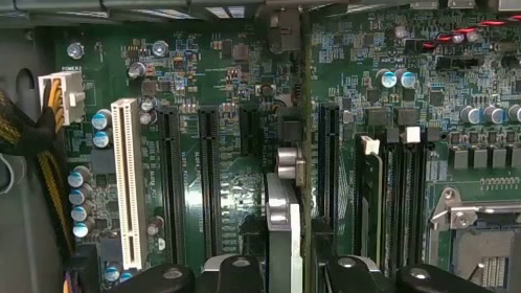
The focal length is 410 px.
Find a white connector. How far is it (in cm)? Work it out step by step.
Pixel: (125, 109)
Edge pixels: (124, 98), (135, 268)
Size in the image = sqrt((135 - 124)**2 + (268 - 98)**2) = 170 px
True size ~ 8.7 cm
Depth = focal length * true size / size in the image = 410 * 8.7 / 170 = 21.0 cm
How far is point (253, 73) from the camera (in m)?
0.210
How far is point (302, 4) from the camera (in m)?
0.101
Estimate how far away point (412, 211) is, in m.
0.222
